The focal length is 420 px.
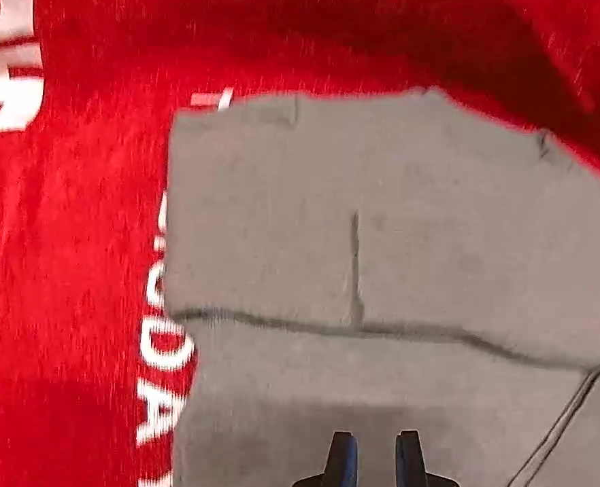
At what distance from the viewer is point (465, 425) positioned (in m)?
0.220

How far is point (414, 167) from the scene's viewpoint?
12.17 inches

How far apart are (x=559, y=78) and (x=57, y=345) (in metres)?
0.446

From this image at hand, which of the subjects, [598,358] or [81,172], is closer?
[598,358]

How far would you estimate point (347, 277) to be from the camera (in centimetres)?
25.1

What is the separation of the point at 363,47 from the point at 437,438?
0.311 meters

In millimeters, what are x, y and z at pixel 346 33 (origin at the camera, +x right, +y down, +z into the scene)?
(31, -181, 325)

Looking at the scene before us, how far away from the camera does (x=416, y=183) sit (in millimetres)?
300

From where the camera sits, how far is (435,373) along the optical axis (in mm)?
235

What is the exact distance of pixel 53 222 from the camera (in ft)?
0.937

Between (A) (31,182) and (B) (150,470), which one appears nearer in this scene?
(B) (150,470)

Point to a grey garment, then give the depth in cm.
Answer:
[430,294], 24.8 cm

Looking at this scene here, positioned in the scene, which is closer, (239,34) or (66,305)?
(66,305)

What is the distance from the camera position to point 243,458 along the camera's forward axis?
20.1 centimetres

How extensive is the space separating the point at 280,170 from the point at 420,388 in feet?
0.562

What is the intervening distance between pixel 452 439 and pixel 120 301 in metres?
0.223

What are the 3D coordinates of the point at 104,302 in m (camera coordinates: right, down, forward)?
(-0.128, 0.032, 0.251)

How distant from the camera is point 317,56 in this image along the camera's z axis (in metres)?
0.348
